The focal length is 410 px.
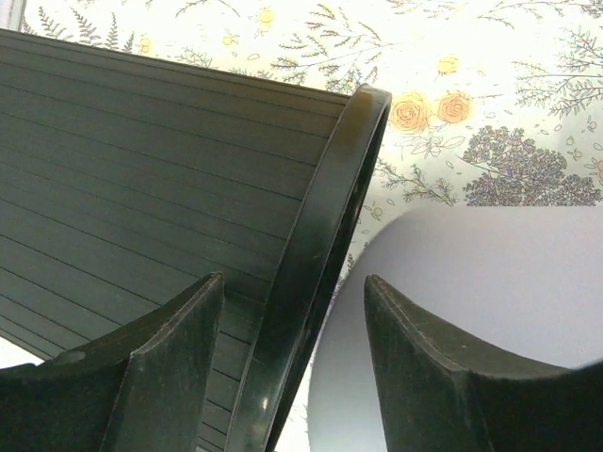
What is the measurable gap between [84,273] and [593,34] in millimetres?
440

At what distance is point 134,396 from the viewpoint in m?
0.07

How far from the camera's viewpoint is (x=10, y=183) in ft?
0.65

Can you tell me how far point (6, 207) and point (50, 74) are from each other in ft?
0.25

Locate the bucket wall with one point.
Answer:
[513,283]

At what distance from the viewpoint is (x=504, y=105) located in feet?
1.19

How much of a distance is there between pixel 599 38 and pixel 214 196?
1.262 feet

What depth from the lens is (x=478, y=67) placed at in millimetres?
363

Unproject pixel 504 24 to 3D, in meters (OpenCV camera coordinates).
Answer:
(0.181, -0.180, 0.361)

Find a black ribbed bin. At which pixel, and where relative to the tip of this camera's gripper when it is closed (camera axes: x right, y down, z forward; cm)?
(88, 169), offset (-9.8, -4.7, 4.0)

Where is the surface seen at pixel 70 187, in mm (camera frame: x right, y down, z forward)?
(-109, -18, 189)

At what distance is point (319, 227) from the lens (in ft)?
0.47

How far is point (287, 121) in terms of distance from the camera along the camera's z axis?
0.18 m

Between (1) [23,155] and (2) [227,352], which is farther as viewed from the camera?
(1) [23,155]

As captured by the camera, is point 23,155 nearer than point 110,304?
No

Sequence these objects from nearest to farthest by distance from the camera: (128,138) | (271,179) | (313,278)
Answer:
(313,278)
(271,179)
(128,138)

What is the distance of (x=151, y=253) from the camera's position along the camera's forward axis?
0.17 meters

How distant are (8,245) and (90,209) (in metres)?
0.04

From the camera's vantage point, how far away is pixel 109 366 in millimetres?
64
